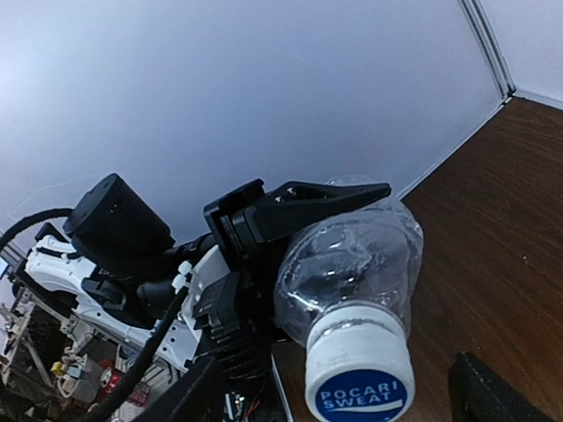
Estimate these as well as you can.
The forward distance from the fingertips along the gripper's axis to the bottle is 4.6 cm.
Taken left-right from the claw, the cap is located 0.5 cm right.
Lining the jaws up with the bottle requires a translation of 0.5 cm right and 0.8 cm up.
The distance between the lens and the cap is 7.8 cm.
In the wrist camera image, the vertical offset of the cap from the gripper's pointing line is 1.5 cm up.
